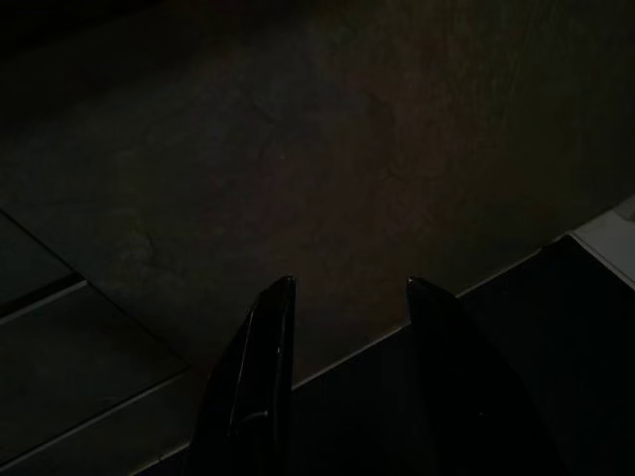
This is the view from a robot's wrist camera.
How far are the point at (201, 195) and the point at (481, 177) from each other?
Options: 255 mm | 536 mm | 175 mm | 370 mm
370 mm
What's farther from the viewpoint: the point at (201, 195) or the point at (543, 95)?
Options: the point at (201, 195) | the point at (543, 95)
the point at (543, 95)
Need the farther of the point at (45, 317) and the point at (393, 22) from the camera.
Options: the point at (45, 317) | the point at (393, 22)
the point at (45, 317)
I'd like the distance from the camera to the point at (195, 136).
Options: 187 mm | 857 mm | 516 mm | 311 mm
311 mm
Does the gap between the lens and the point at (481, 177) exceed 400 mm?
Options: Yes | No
Yes
